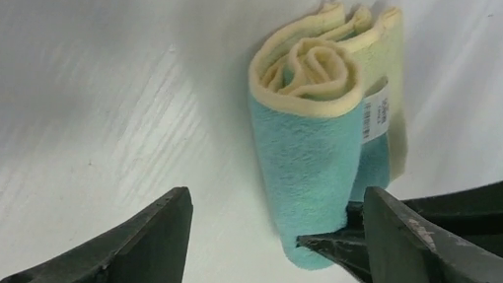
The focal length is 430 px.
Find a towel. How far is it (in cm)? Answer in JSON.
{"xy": [325, 68], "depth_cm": 19.0}
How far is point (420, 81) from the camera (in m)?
0.30
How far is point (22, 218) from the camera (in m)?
0.15
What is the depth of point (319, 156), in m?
0.19
